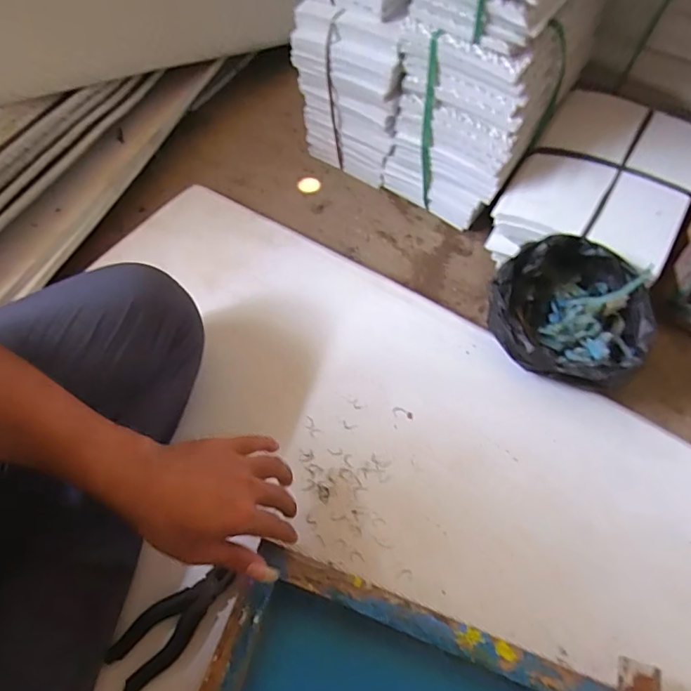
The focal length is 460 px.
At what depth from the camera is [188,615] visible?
451mm

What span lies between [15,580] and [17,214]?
48.3 cm

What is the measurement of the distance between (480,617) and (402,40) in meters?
0.61

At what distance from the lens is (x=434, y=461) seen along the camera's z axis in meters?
0.50

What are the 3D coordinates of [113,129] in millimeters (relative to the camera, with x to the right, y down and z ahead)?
(-355, -330, 710)

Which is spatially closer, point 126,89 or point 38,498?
point 38,498

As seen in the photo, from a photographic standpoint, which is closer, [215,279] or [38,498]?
[38,498]

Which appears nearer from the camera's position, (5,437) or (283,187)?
(5,437)

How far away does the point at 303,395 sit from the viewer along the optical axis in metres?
0.54

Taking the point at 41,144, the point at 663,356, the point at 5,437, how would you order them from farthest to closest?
1. the point at 41,144
2. the point at 663,356
3. the point at 5,437

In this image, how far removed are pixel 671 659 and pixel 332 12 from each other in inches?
29.76

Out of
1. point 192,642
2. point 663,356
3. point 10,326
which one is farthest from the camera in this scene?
point 663,356

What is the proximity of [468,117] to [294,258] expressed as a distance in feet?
0.89

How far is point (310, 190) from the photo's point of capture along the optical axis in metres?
0.73

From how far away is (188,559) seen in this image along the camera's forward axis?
1.223 ft

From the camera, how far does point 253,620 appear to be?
16.39 inches

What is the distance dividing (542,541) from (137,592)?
40.3 centimetres

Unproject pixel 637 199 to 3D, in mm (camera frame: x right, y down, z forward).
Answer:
(348, -174, 553)

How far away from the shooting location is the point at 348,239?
677 millimetres

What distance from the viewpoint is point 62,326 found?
0.41m

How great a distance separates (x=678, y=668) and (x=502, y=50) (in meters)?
0.60

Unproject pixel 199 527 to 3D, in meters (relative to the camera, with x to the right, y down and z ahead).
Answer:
(-0.114, 0.142, 0.362)

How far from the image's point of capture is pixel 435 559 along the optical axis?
46.2cm
